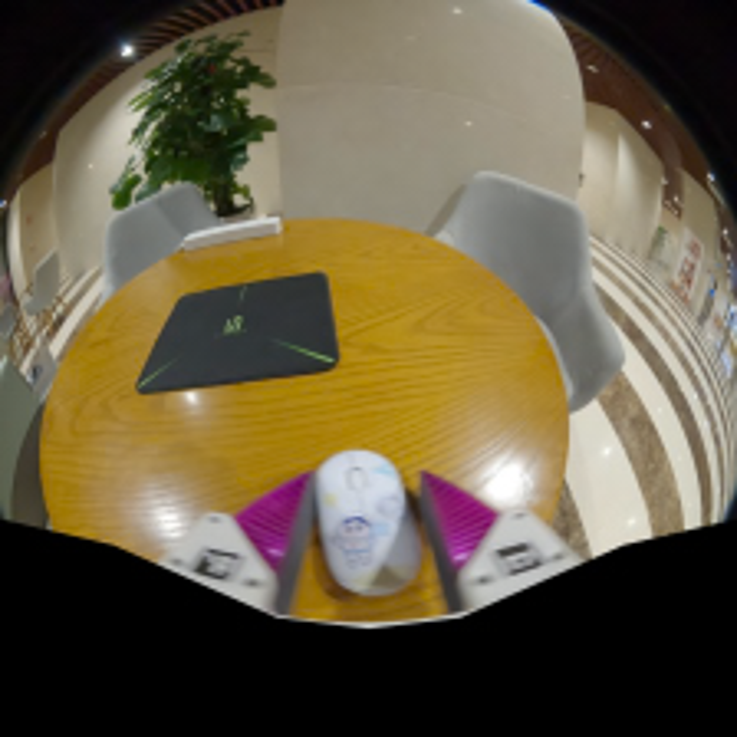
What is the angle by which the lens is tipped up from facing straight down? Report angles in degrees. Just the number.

42

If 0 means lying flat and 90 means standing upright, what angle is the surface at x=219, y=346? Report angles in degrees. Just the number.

1

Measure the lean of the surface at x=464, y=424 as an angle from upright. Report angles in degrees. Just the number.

90

